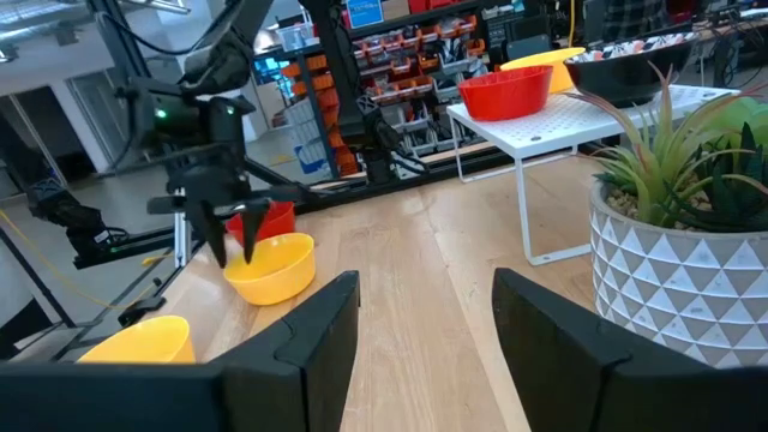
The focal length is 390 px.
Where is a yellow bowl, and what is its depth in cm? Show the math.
Location: (270, 280)
Edges: (234, 287), (312, 253)
Size in pixels = √((312 - 234)² + (287 - 253)²) = 85 px
Actual size ≈ 10.0 cm
Distance = focal length · actual size / size in pixels = 390 · 10.0 / 85 = 45.9 cm
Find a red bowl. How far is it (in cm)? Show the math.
Location: (505, 95)
Edges: (466, 103), (549, 86)
Size in pixels = √((549 - 466)² + (103 - 86)²) = 85 px
Actual size ≈ 10.0 cm
Distance = focal length · actual size / size in pixels = 390 · 10.0 / 85 = 45.9 cm
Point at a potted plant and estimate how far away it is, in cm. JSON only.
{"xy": [678, 217], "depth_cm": 22.3}
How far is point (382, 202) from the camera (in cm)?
71.5
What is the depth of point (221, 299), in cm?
52.7
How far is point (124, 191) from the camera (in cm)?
360.2
